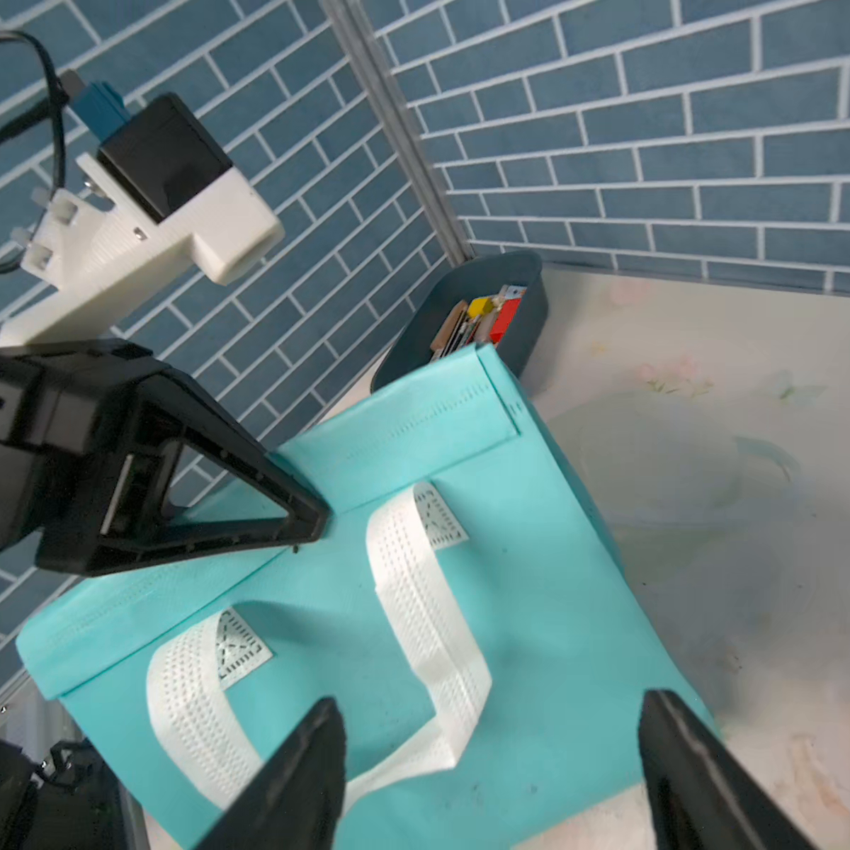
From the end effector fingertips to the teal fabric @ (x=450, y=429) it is 11.0 centimeters.
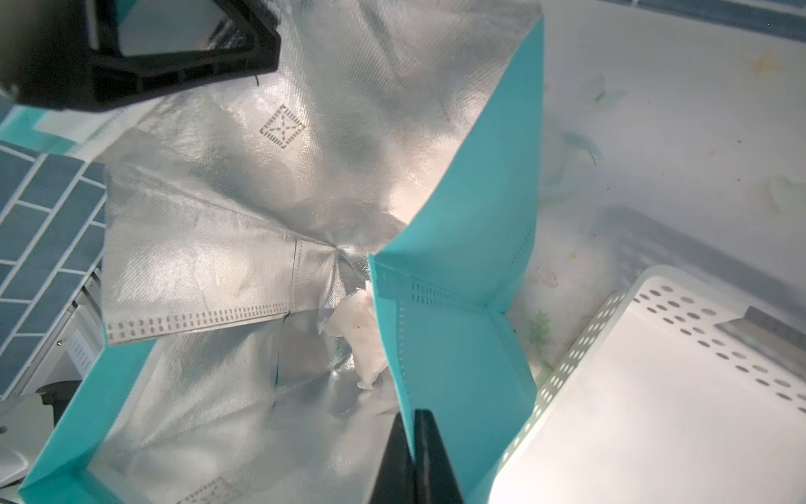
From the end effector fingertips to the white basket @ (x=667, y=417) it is 30.5 centimeters.
